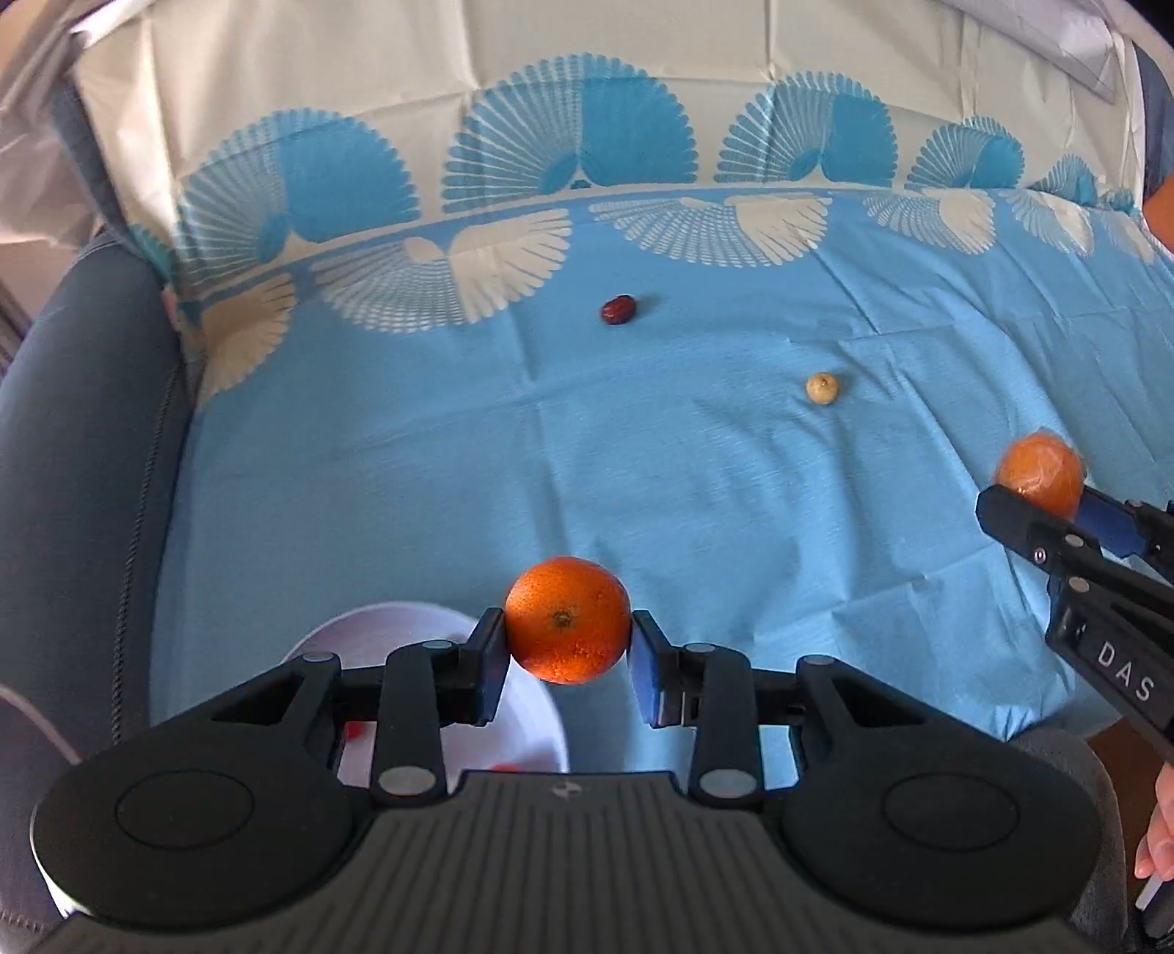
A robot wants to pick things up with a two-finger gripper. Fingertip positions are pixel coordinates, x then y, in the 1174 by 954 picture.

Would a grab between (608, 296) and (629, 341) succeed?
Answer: Yes

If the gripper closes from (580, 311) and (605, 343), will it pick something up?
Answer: No

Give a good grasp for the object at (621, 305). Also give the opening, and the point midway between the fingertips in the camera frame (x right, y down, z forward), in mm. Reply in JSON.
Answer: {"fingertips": [[590, 323], [646, 310]], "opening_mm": 51, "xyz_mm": [40, -149, 449]}

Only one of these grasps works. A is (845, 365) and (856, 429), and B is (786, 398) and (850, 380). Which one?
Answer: B

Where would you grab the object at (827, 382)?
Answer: [[795, 379], [846, 405]]

